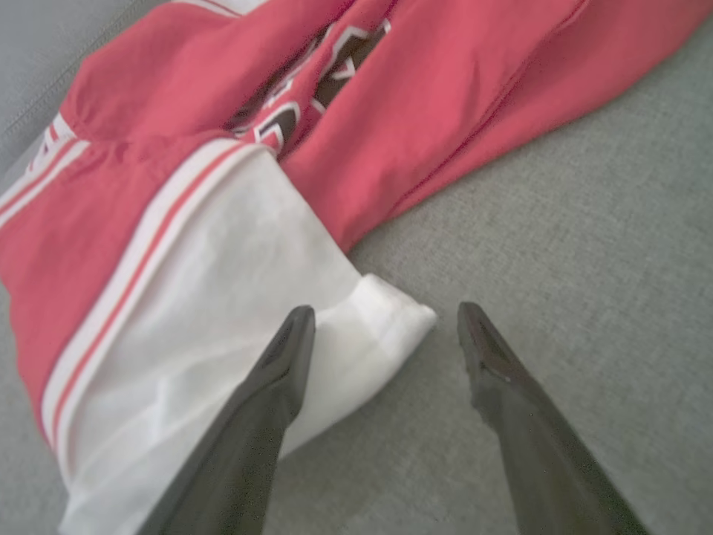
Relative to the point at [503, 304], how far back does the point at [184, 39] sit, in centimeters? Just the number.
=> 5.9
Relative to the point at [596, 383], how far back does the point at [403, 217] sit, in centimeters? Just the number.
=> 3.2
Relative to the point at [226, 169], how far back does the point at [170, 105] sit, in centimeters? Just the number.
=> 3.9
